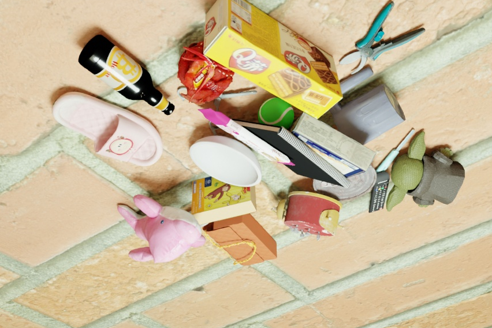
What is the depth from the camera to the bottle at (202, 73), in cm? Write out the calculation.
Edge pixels: (184, 47), (226, 88)
True size parallel to the image plane ≈ 9.6 cm
Size in the image = √((226 - 184)² + (88 - 47)²) = 59 px
Focal length ≈ 530 px
Depth = focal length × true size / size in the image = 530 × 9.6 / 59 = 86.2 cm
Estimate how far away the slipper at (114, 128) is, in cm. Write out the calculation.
Edge pixels: (52, 108), (162, 151)
True size parallel to the image plane ≈ 21.8 cm
Size in the image = √((162 - 52)² + (151 - 108)²) = 118 px
Depth = focal length × true size / size in the image = 530 × 21.8 / 118 = 97.9 cm
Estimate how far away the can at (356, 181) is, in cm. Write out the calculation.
Edge pixels: (314, 190), (376, 175)
True size parallel to the image plane ≈ 13.2 cm
Size in the image = √((376 - 314)² + (190 - 175)²) = 64 px
Depth = focal length × true size / size in the image = 530 × 13.2 / 64 = 109.3 cm
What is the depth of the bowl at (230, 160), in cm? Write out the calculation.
Edge pixels: (191, 145), (261, 181)
True size parallel to the image plane ≈ 15.2 cm
Size in the image = √((261 - 191)² + (181 - 145)²) = 79 px
Depth = focal length × true size / size in the image = 530 × 15.2 / 79 = 102.0 cm
